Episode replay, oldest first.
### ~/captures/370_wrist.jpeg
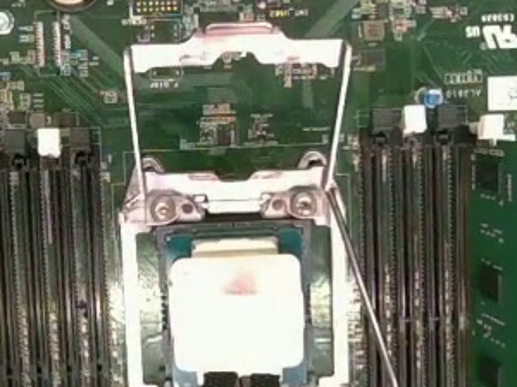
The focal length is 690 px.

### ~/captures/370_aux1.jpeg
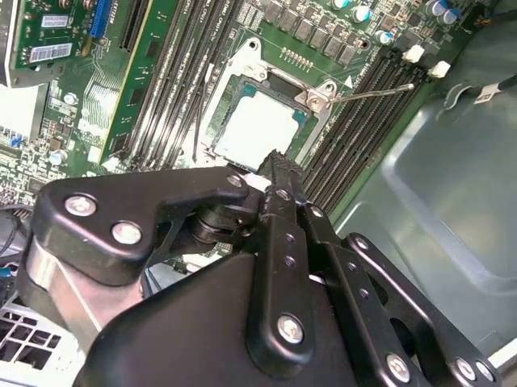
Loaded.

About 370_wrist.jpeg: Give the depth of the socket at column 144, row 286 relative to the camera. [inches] Around 9.1 inches.
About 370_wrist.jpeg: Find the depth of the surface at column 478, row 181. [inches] Around 8.9 inches.
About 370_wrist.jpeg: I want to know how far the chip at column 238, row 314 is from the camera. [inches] Around 9.0 inches.
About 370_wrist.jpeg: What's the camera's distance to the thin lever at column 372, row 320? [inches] Around 9.4 inches.
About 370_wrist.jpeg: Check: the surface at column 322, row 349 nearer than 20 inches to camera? Yes.
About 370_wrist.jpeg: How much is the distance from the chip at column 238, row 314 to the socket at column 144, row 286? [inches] Around 1.3 inches.
